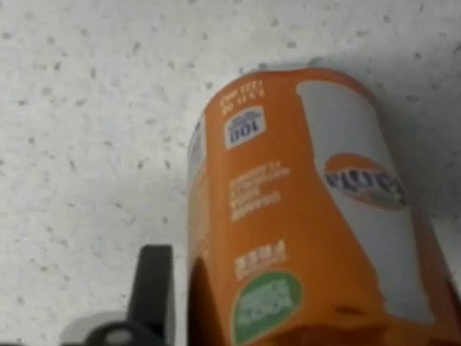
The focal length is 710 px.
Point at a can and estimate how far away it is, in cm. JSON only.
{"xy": [327, 317], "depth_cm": 12.2}
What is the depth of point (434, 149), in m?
0.209
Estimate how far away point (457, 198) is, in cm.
22.0
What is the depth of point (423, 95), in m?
0.199
